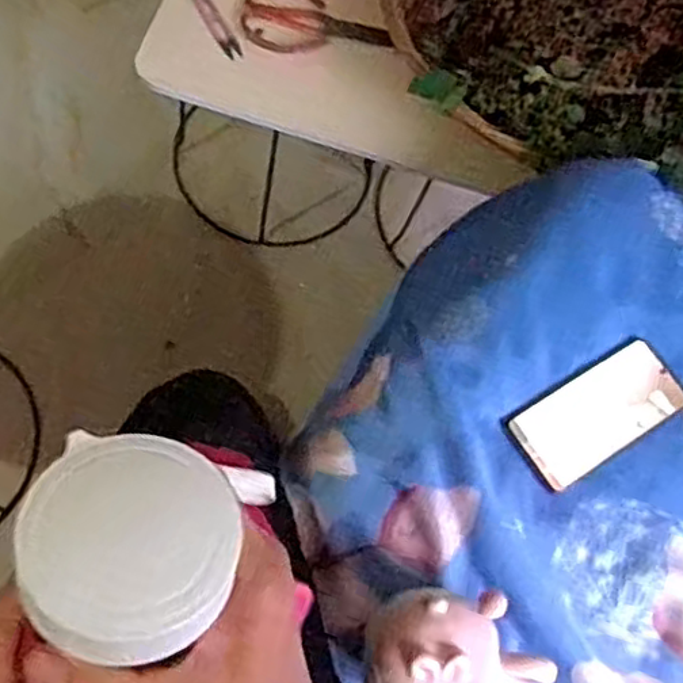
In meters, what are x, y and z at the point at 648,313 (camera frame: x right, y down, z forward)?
(0.282, -0.026, 0.763)

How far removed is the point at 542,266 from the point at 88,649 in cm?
58.6

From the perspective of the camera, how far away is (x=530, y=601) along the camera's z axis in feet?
2.172

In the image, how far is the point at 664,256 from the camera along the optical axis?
780mm

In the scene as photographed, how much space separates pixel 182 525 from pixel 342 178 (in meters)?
1.182

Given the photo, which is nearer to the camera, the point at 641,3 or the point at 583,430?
the point at 583,430

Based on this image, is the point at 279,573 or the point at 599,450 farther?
the point at 599,450

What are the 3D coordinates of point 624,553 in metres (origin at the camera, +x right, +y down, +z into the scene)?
(0.231, 0.173, 0.684)

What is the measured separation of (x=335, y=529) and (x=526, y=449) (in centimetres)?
17.6

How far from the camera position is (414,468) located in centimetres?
68.4

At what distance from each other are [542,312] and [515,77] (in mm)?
267

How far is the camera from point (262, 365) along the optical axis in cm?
131.7

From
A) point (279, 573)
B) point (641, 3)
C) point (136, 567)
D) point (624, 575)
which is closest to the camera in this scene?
point (136, 567)

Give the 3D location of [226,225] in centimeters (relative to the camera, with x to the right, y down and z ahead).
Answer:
(-19.2, -19.4, 138.1)

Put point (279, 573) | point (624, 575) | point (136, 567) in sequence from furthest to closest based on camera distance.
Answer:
1. point (624, 575)
2. point (279, 573)
3. point (136, 567)

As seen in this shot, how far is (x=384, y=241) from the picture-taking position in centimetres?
139.3

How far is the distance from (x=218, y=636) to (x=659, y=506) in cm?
50.2

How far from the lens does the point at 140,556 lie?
0.276m

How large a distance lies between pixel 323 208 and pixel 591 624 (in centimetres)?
89.5

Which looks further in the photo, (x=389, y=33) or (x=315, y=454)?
(x=389, y=33)

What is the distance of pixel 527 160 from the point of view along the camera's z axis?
882 mm

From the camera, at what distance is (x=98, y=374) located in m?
1.313

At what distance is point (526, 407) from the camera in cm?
72.7
